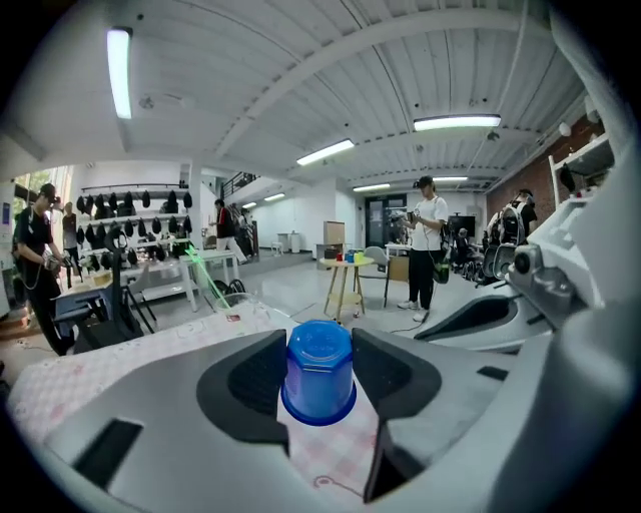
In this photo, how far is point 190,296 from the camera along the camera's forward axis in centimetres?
171.0

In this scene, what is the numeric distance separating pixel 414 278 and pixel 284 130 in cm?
322.4

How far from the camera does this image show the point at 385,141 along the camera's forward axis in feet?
8.10

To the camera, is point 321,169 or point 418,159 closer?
point 418,159

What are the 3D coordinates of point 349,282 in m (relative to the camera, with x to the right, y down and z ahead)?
(0.629, 0.490, 3.014)

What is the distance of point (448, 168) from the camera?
3.24 m

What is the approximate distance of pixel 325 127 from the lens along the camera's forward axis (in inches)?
87.55

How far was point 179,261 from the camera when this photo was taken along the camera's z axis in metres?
1.88

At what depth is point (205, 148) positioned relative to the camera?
7.679 ft

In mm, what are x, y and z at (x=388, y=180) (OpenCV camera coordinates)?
(2302, -2533, 4418)

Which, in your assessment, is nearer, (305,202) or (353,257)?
(353,257)

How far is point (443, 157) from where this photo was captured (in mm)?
2767

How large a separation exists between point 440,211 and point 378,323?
1.44 m

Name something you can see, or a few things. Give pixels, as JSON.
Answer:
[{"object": "blue cup", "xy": [318, 386]}]

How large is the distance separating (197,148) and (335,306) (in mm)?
4029

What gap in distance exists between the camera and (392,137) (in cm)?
235.1

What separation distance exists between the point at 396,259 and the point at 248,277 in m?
3.43

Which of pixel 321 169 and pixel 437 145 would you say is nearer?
pixel 437 145
